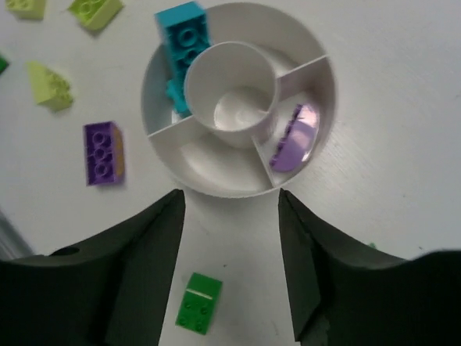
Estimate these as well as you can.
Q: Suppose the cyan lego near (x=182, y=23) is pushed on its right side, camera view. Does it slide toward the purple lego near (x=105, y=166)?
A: yes
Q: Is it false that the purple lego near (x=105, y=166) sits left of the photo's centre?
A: no
